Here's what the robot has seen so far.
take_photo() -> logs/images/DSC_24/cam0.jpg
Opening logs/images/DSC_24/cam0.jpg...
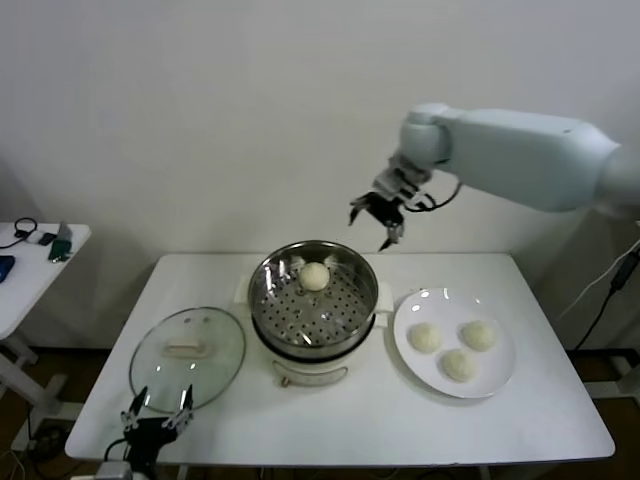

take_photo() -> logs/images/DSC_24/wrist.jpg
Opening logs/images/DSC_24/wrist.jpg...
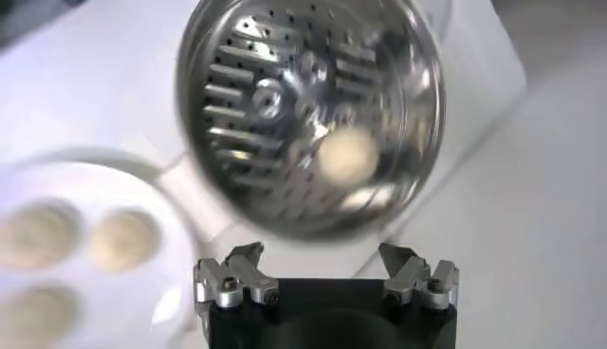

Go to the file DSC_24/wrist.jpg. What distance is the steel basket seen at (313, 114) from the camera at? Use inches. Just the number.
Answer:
16.2
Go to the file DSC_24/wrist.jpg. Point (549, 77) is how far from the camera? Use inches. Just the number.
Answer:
21.2
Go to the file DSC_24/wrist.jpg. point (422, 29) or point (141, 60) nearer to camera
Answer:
point (422, 29)
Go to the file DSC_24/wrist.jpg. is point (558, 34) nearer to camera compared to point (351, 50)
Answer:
No
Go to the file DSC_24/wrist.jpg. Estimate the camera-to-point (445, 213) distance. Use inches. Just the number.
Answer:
21.1
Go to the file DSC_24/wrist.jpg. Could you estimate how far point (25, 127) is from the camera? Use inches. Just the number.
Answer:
16.4
